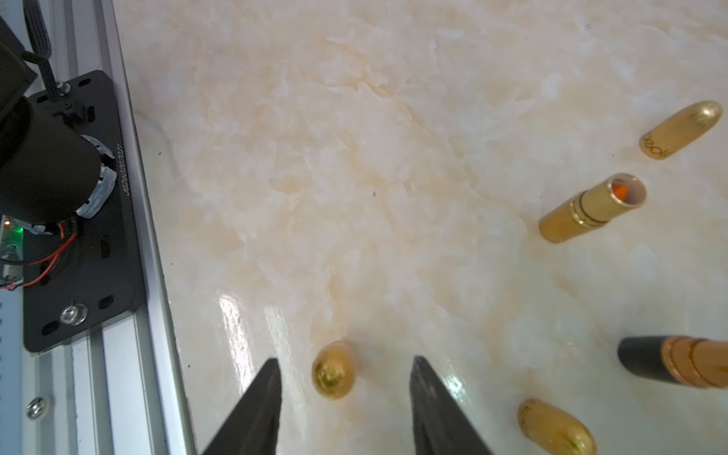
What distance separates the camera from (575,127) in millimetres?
224

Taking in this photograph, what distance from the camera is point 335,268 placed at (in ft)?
0.64

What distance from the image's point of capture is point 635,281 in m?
0.19

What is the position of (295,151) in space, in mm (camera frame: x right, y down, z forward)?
(-51, -53, 221)

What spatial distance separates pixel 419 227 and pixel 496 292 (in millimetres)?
57

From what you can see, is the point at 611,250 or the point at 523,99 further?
the point at 523,99

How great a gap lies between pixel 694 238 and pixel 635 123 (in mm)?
79

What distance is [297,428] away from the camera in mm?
170

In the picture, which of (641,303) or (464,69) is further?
(464,69)

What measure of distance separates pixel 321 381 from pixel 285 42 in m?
0.25

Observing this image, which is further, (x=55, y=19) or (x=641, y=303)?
(x=55, y=19)

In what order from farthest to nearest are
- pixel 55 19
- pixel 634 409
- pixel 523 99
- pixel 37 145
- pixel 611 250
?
pixel 55 19, pixel 523 99, pixel 611 250, pixel 634 409, pixel 37 145

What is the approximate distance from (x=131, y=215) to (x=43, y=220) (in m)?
0.04

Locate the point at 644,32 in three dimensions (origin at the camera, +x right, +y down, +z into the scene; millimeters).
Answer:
(224, -146, 250)

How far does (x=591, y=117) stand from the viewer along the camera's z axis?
227mm

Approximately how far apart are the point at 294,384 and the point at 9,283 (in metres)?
0.20

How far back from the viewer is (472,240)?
0.656 ft

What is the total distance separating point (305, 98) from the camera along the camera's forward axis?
0.23 meters

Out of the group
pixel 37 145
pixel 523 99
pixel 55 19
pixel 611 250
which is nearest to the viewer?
pixel 37 145

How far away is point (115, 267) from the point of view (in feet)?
0.61

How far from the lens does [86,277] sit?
184mm

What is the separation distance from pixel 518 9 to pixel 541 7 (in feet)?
0.06

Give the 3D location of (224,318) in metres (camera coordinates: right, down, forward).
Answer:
(-0.086, 0.051, 0.186)
